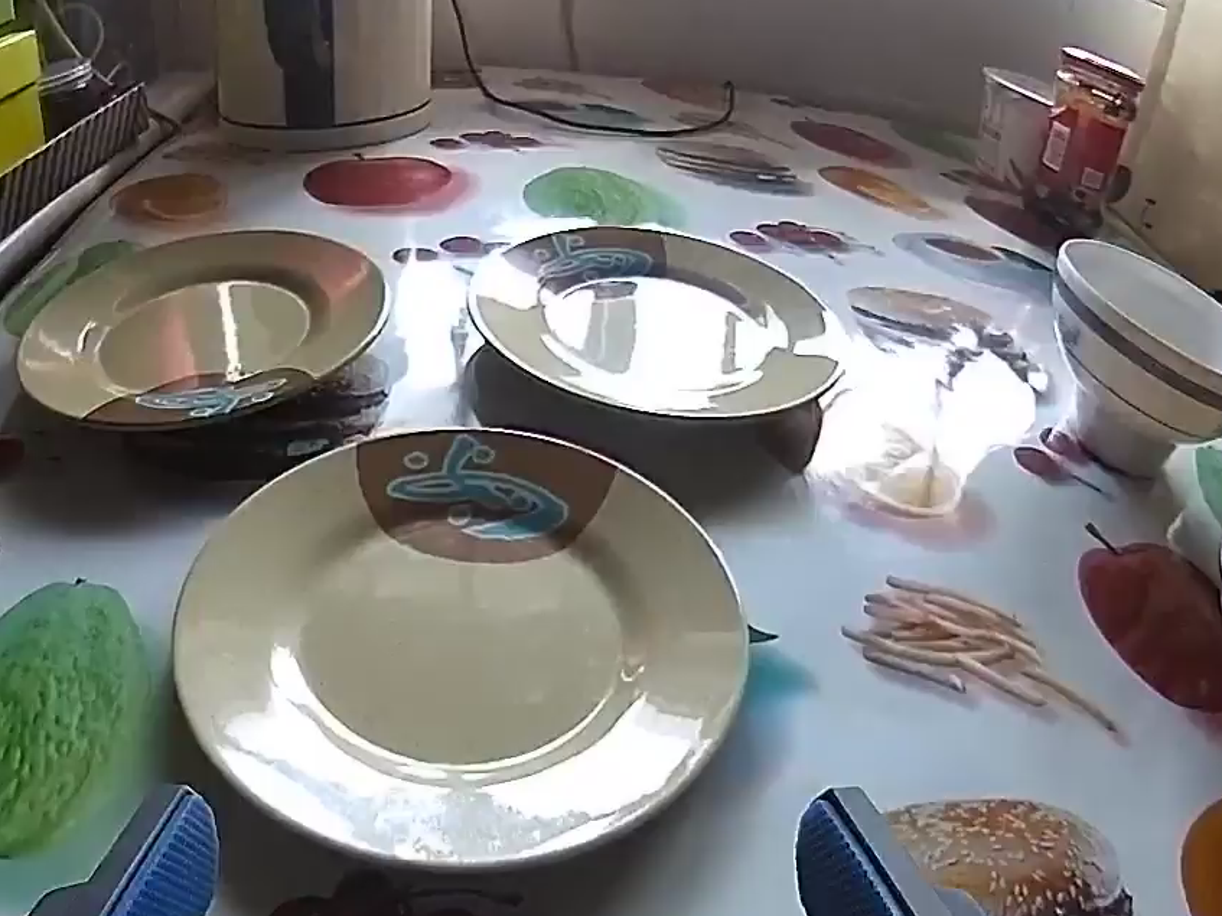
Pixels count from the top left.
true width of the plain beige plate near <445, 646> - 5.8 inches.
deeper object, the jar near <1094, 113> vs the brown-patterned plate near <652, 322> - The jar.
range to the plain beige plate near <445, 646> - 9.2 inches.
